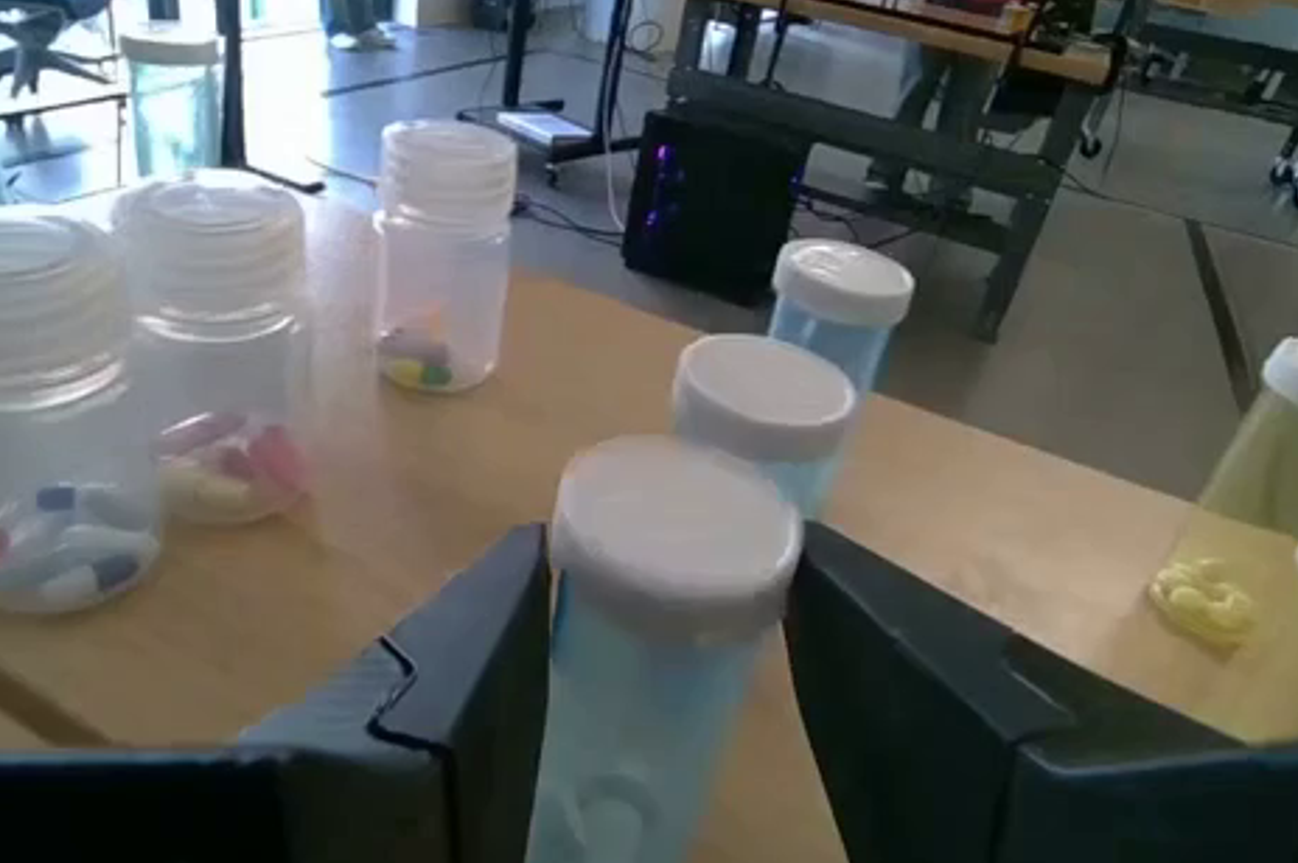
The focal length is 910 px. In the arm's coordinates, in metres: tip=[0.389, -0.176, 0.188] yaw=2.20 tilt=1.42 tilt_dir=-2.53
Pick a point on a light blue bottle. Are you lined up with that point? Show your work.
Light blue bottle: at (643, 631)
Where the gripper would land if lowered vertically: (679, 557)
Gap right in the image: about -0.006 m
Gap up in the image: about -0.020 m
Image right, in the arm's axes = (cos(yaw), sin(yaw)) = (cos(2.20), sin(2.20)) = (-0.589, 0.808)
Image up, in the arm's axes = (-sin(yaw), cos(yaw)) = (-0.808, -0.589)
Move = gap right * image right + gap up * image up = -0.006 * (-0.589, 0.808) + (-0.020) * (-0.808, -0.589) = (0.020, 0.007) m
Goal = tip + move = (0.389, -0.176) + (0.020, 0.007) = (0.409, -0.169) m
Distance to move = sqrt(0.020^2 + 0.007^2) = 0.021 m
Lined up (within 0.02 m)? 0.021 >= 0.02, so no
